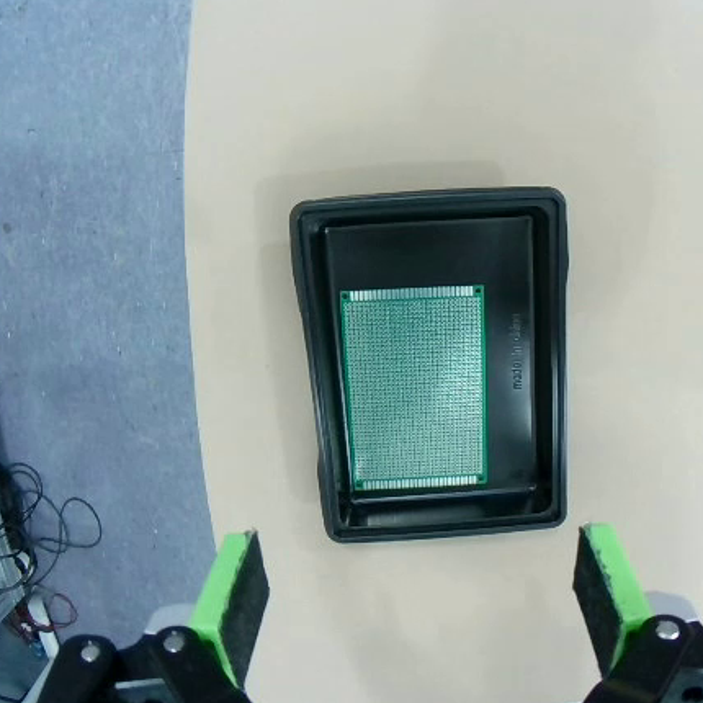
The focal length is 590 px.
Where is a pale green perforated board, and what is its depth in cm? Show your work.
Pixel: (414, 342)
Edge pixels: (412, 290), (417, 487)
Apparent size = sqrt((417 - 412)**2 + (487 - 290)**2) = 197 px
Real size ~ 11.6 cm
Depth = focal length * real size / apparent size = 590 * 11.6 / 197 = 34.7 cm
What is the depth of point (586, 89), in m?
0.300
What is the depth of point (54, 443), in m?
1.241
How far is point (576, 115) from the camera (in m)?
0.303
